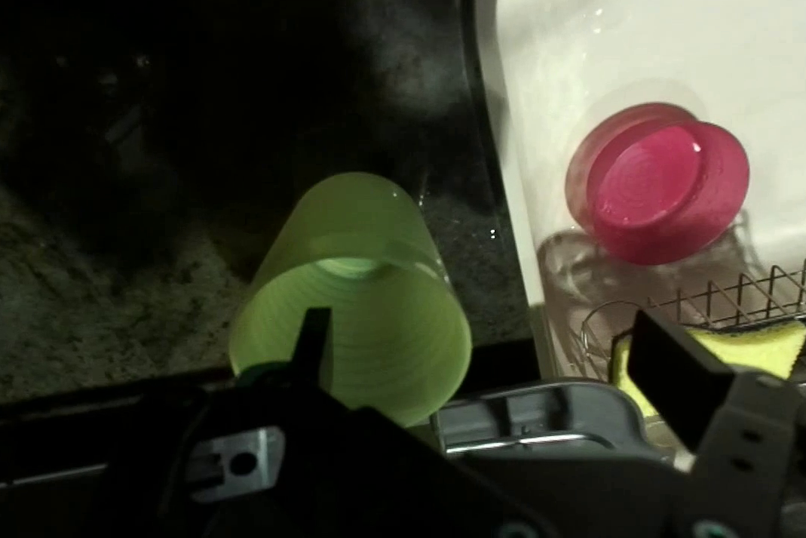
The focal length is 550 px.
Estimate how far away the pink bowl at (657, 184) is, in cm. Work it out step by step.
True size ~ 13.2 cm
Opposite edges: (578, 149), (731, 221)
Size in the image = sqrt((731 - 578)**2 + (221 - 149)**2) = 169 px
Distance from the camera = focal length * true size / size in the image = 550 * 13.2 / 169 = 43.0 cm
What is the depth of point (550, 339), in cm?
33.4
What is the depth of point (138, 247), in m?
0.25
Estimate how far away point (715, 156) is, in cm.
43.6
